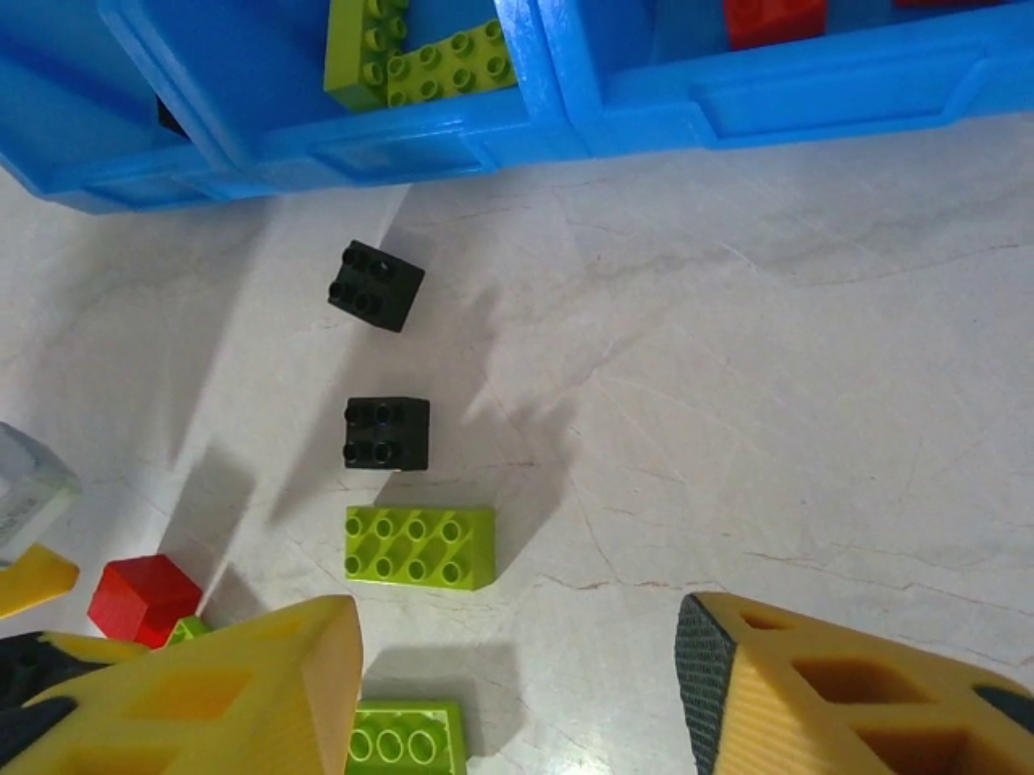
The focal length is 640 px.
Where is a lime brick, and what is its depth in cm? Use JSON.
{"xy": [367, 31], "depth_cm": 28.1}
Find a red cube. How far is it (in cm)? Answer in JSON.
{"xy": [146, 593], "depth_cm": 31.5}
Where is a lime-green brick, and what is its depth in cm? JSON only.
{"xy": [414, 548], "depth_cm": 26.0}
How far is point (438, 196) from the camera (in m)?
0.29
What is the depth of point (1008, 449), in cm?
19.6
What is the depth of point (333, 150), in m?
0.25
